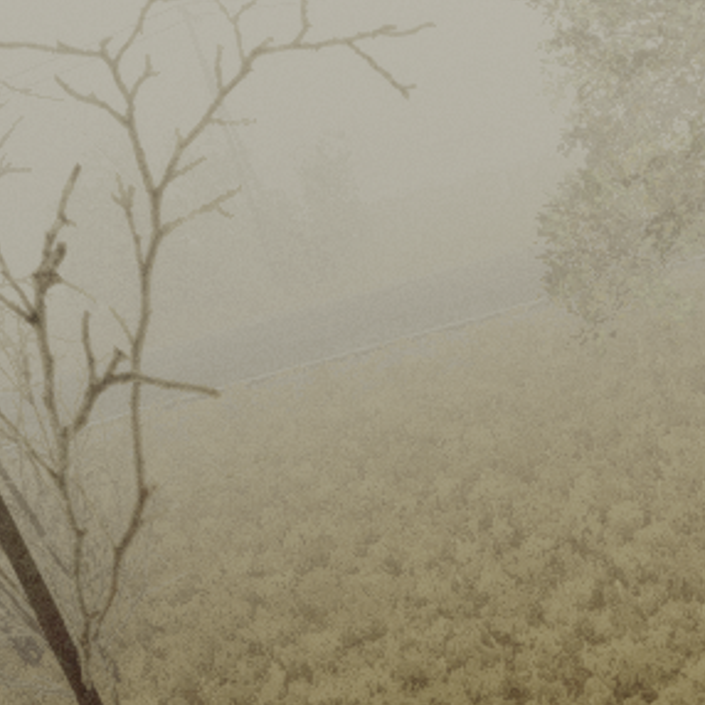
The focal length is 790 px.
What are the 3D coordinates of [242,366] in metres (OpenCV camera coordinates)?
(-3.27, 0.53, 26.13)

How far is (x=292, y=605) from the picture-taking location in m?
12.7

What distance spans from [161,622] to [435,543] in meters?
4.55

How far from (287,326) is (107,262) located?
1185 centimetres

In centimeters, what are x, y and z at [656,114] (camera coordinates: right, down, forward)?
(719, -555, 1787)

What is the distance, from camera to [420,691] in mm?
9305

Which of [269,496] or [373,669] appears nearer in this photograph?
[373,669]

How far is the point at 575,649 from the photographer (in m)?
9.79

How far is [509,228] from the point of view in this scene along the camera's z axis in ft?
105

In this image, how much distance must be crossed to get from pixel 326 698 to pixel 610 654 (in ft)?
12.3

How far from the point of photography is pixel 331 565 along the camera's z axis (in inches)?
529

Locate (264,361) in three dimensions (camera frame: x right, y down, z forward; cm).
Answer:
(-256, 37, 2591)

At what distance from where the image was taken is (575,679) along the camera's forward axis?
9.34 m

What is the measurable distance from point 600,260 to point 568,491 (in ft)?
17.3

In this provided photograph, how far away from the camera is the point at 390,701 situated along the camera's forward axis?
31.2 ft

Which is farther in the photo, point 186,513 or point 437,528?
point 186,513

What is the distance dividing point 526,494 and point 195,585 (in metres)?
5.85

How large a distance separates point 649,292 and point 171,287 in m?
25.0

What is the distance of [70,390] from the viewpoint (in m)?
29.7

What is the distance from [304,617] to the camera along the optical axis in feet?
41.5

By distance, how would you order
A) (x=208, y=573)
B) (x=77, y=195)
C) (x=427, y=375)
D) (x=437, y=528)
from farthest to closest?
(x=77, y=195) → (x=427, y=375) → (x=208, y=573) → (x=437, y=528)

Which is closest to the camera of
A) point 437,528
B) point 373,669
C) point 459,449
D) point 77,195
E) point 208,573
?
point 373,669

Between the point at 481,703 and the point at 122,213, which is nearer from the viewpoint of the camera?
the point at 481,703
